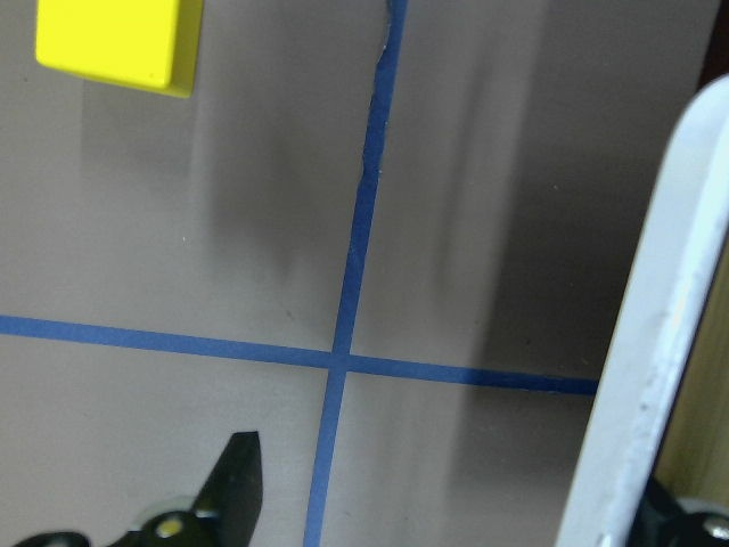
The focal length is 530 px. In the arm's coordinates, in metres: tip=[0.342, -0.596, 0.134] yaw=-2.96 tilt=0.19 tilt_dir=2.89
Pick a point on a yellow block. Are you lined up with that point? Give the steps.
Yellow block: pixel (138, 45)
Going straight down, the gripper lands at: (357, 274)
Error right in the image: about -0.085 m
Error up in the image: about 0.110 m
Image right, in the arm's axes = (cos(yaw), sin(yaw)) = (cos(-2.96), sin(-2.96)) = (-0.984, -0.181)
Image up, in the arm's axes = (-sin(yaw), cos(yaw)) = (0.181, -0.984)
Move = error right * image right + error up * image up = -0.085 * (-0.984, -0.181) + 0.110 * (0.181, -0.984) = (0.104, -0.093) m
Target = tip + move = (0.342, -0.596) + (0.104, -0.093) = (0.446, -0.689) m
Distance to move = sqrt(0.104^2 + (-0.093)^2) = 0.140 m
Lined up (within 0.02 m)? 0.140 >= 0.02, so no
